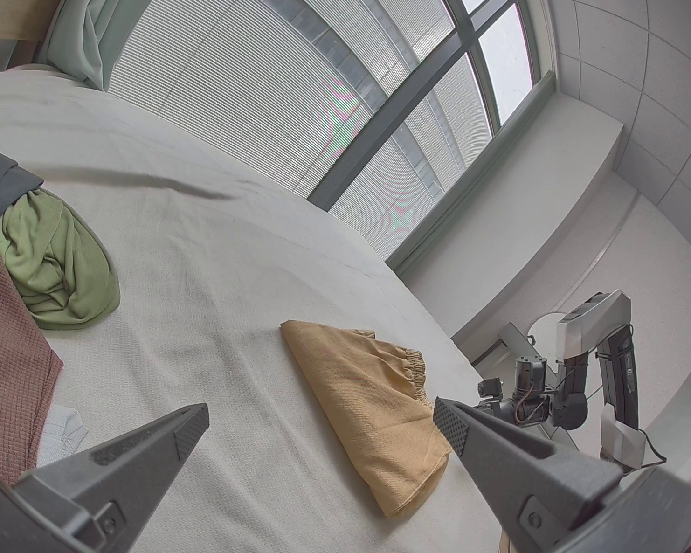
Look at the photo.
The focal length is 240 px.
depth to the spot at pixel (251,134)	100.0 centimetres.
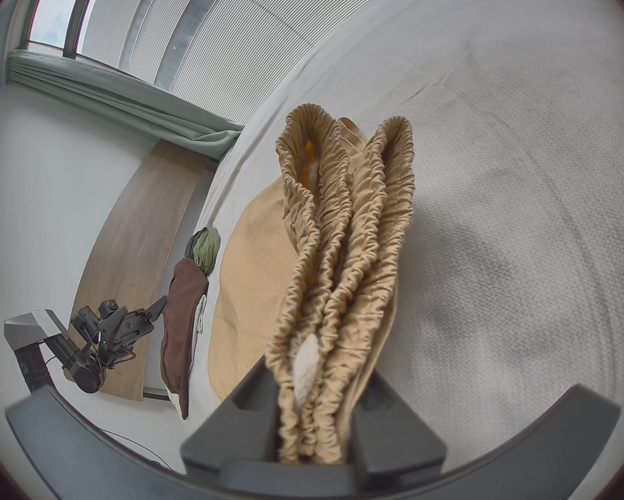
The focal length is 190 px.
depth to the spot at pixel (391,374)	8.8 centimetres.
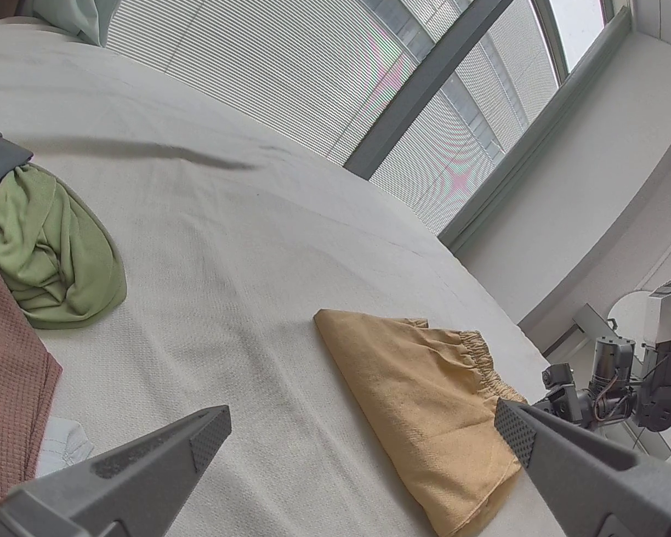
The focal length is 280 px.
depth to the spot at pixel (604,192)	141.9 centimetres.
